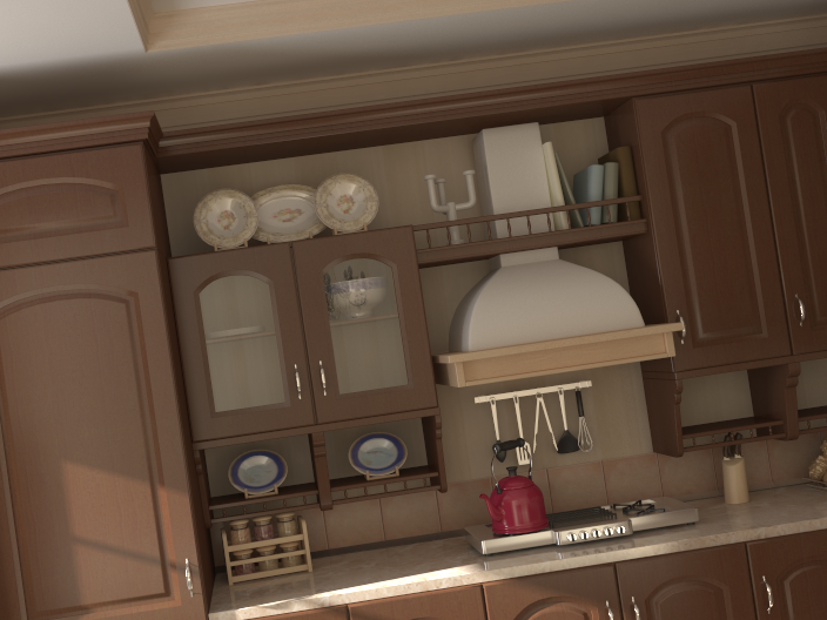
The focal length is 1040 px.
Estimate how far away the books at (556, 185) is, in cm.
361.2
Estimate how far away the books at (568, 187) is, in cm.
362.1
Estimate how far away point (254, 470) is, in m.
3.48
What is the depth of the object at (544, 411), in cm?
367.7
